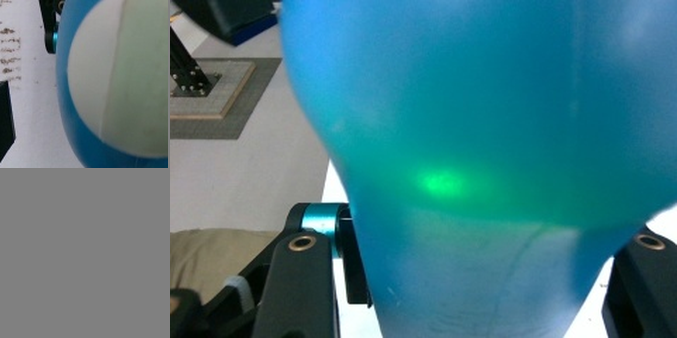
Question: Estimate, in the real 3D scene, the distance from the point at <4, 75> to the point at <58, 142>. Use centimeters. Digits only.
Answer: 10.1

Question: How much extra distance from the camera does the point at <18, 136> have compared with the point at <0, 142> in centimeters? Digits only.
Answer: 22.5

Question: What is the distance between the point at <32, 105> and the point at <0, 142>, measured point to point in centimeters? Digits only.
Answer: 22.1

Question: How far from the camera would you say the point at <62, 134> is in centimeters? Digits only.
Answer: 31.1

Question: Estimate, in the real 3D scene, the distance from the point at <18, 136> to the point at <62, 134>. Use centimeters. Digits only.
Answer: 5.3

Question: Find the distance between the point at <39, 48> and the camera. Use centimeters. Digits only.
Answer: 30.5

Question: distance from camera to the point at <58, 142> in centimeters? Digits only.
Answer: 31.2

